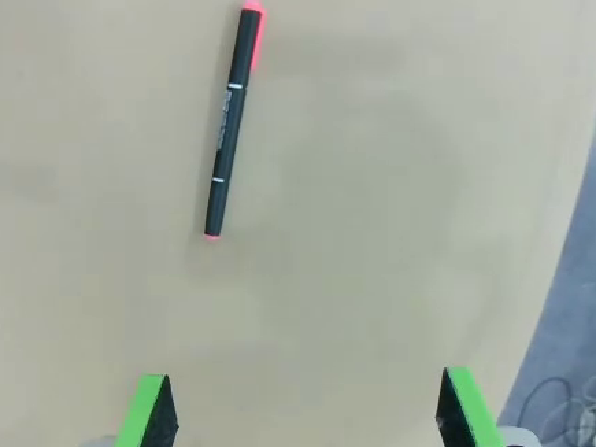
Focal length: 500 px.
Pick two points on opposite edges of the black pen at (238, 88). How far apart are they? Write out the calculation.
Actual size ≈ 13.7 cm
Endpoints: (208, 239), (256, 0)
Size in the image = √((256 − 208)² + (239 − 0)²) = 244 px
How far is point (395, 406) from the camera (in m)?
0.35
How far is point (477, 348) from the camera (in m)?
0.35
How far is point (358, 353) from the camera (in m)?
0.33
